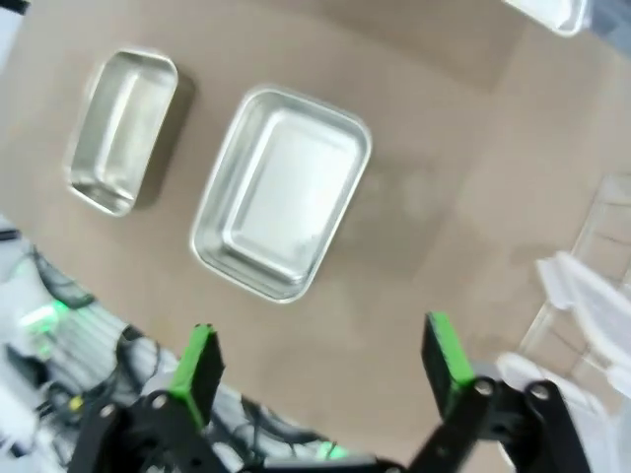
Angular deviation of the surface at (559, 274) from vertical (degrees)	18
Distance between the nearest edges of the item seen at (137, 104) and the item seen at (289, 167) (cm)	8
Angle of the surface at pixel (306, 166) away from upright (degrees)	90
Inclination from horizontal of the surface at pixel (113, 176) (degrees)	1
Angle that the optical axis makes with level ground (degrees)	77
